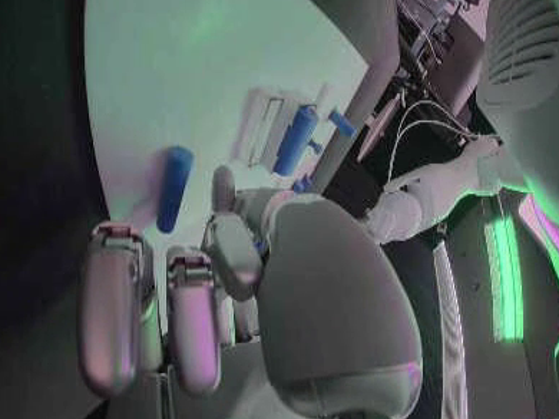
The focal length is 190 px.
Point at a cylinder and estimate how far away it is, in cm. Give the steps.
Pixel: (172, 188)
Opposite edges: (164, 233), (181, 147)
Span in pixels = sqrt((181 - 164)^2 + (233 - 147)^2) = 88 px
Real span: about 5.3 cm
Depth = focal length * real span / span in pixels = 190 * 5.3 / 88 = 11.4 cm
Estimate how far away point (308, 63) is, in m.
0.15
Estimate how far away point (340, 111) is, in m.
0.29
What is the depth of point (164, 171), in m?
0.11
